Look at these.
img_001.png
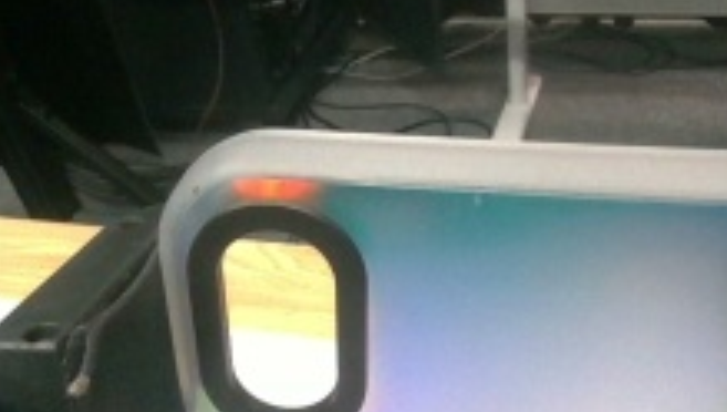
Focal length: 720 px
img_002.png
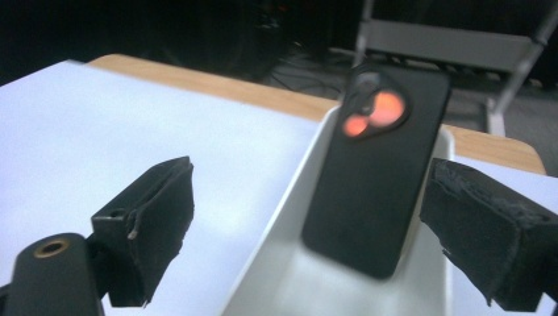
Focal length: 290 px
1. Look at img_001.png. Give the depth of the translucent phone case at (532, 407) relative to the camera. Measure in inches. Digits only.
3.0
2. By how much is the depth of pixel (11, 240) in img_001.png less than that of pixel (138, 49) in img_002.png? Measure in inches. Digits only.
35.8
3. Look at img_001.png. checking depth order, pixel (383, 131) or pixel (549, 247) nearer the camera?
pixel (549, 247)
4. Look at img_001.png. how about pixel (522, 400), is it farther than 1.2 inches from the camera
Yes
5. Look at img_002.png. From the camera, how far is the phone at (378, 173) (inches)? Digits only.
8.3
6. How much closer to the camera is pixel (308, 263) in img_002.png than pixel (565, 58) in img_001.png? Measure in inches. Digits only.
66.2
